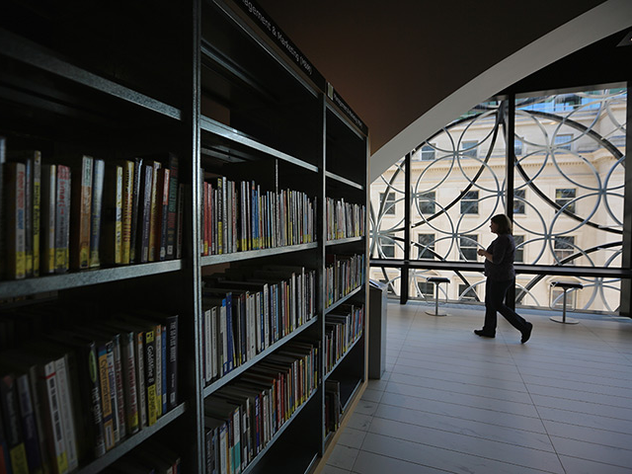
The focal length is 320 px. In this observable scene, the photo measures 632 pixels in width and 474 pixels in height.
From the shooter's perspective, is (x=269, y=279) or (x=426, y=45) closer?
(x=269, y=279)

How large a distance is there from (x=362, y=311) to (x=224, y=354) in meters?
2.06

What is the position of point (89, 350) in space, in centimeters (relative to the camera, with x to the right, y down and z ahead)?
(-55, 27, 80)

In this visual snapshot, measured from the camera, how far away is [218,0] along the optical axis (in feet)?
3.68

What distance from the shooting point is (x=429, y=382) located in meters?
3.26

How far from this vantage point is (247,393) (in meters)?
1.51

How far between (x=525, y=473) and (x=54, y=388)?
8.56 feet

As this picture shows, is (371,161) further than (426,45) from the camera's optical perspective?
Yes

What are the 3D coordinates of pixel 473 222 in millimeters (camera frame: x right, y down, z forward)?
(3138, -282, 6308)

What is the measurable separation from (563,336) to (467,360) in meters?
1.98

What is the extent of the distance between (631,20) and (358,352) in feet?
14.3

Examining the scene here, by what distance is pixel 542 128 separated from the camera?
5.81 m

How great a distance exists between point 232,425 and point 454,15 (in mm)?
4006

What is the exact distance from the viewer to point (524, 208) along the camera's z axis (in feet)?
19.5

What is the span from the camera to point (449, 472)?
2.06 meters

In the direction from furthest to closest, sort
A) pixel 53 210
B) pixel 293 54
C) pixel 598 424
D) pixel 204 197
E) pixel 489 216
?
1. pixel 489 216
2. pixel 598 424
3. pixel 293 54
4. pixel 204 197
5. pixel 53 210

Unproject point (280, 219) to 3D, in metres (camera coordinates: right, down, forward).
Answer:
(-0.18, -0.09, 1.66)

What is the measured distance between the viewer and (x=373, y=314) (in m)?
3.44

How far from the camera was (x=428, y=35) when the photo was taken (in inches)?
135

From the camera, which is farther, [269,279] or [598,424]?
[598,424]

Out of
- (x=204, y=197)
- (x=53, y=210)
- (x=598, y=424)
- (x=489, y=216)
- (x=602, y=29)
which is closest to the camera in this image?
(x=53, y=210)

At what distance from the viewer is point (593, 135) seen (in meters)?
5.52

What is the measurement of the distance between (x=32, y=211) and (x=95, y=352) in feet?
1.17
